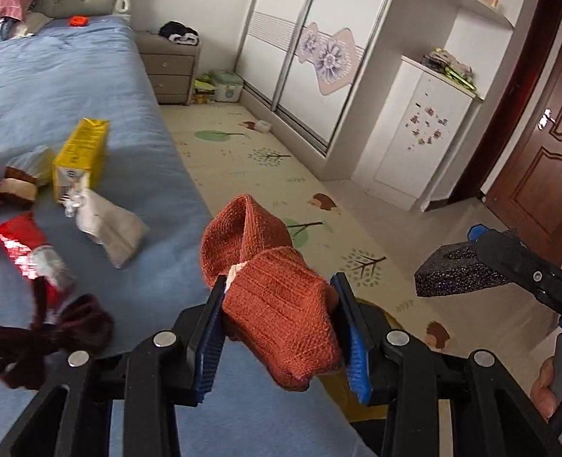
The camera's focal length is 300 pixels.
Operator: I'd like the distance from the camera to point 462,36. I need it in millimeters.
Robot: approx. 1129mm
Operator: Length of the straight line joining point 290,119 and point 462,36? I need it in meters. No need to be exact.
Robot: approx. 1.13m
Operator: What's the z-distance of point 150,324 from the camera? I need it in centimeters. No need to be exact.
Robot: approx. 20cm
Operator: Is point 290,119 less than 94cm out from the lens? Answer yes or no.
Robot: no
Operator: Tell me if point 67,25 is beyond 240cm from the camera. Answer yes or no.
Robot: no
